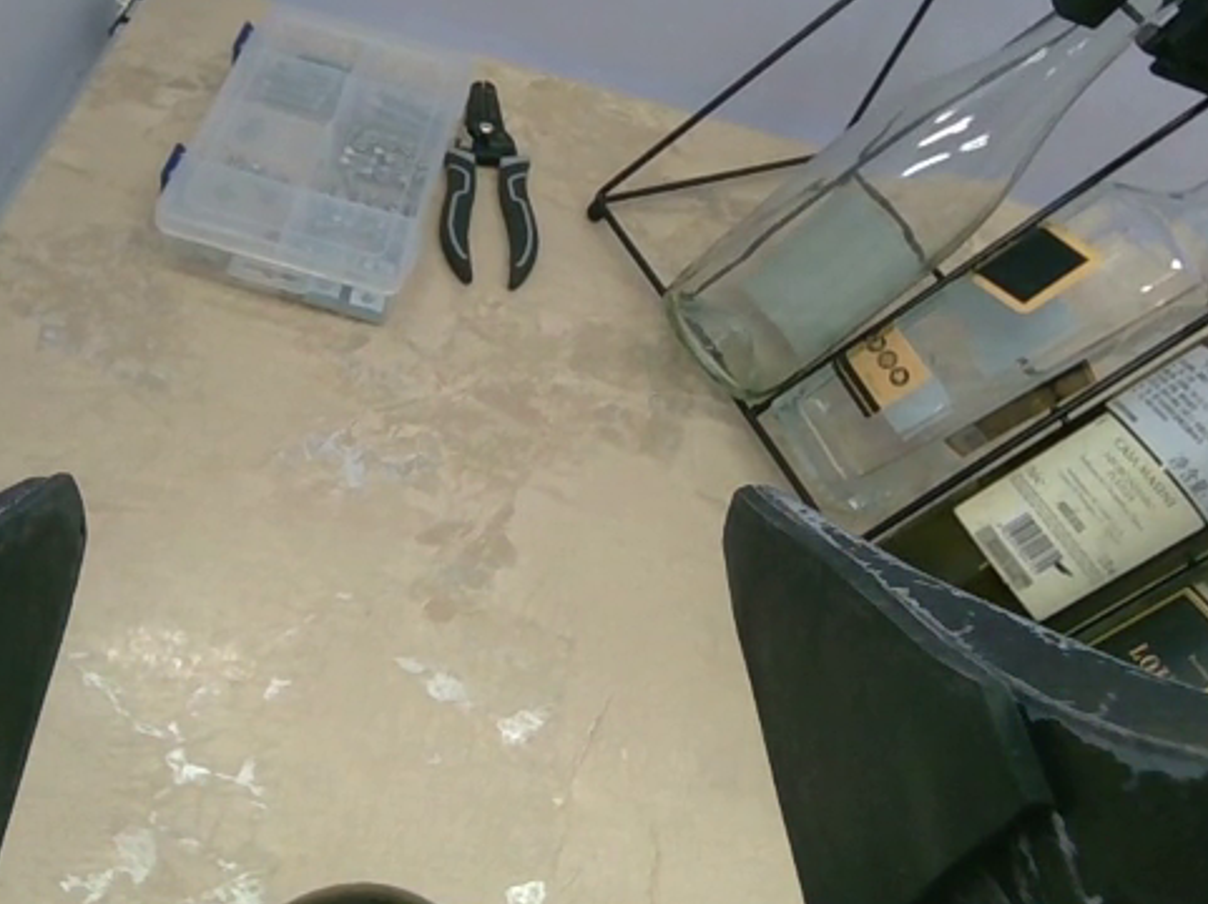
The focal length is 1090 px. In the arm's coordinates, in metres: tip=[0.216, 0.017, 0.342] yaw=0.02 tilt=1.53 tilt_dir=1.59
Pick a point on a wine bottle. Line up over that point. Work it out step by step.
Wine bottle: at (1148, 483)
Going straight down, the gripper lands: below the image
Offset right in the image ≈ 0.336 m
Offset up in the image ≈ 0.158 m
Image right, in the arm's axes = (cos(yaw), sin(yaw)) = (cos(0.02), sin(0.02)) = (1.000, 0.020)
Image up, in the arm's axes = (-sin(yaw), cos(yaw)) = (-0.020, 1.000)
Move = offset right × image right + offset up × image up = 0.336 × (1.000, 0.020) + 0.158 × (-0.020, 1.000) = (0.333, 0.165) m
Goal = tip + move = (0.216, 0.017) + (0.333, 0.165) = (0.549, 0.182) m
Length of the move = √(0.333² + 0.165²) = 0.372 m
Already lined up (within 0.02 m)? 0.372 ≥ 0.02, so no
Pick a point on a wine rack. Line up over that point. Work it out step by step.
Wine rack: at (1073, 408)
Going straight down, the gripper lands: below the image
Offset right in the image ≈ 0.332 m
Offset up in the image ≈ 0.207 m
Image right, in the arm's axes = (cos(yaw), sin(yaw)) = (cos(0.02), sin(0.02)) = (1.000, 0.020)
Image up, in the arm's axes = (-sin(yaw), cos(yaw)) = (-0.020, 1.000)
Move = offset right × image right + offset up × image up = 0.332 × (1.000, 0.020) + 0.207 × (-0.020, 1.000) = (0.328, 0.214) m
Goal = tip + move = (0.216, 0.017) + (0.328, 0.214) = (0.544, 0.231) m
Length of the move = √(0.328² + 0.214²) = 0.392 m
Already lined up (within 0.02 m)? 0.392 ≥ 0.02, so no
